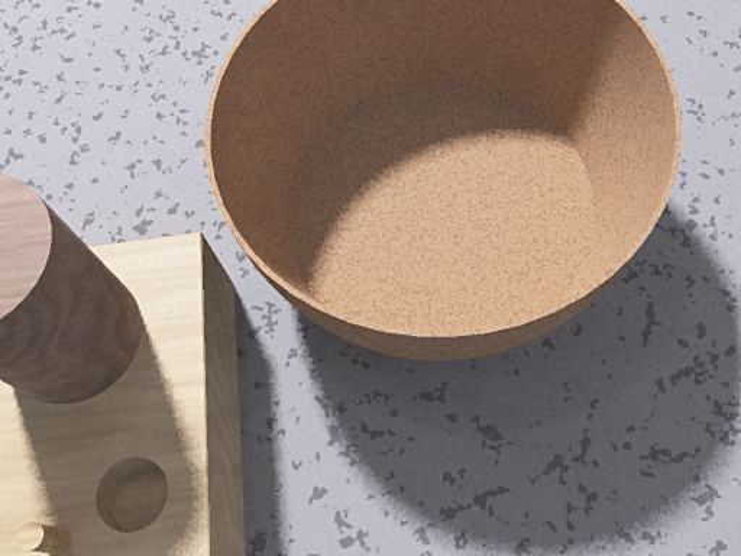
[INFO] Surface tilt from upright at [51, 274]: 1°
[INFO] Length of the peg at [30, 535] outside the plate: 0.7 inches
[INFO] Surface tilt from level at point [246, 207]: 77°
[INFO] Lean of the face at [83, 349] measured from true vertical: 0°
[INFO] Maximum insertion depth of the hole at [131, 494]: 0.5 inches
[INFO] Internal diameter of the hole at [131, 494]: 0.9 inches
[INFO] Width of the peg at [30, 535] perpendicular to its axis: 0.3 inches
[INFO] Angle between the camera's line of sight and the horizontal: 66°
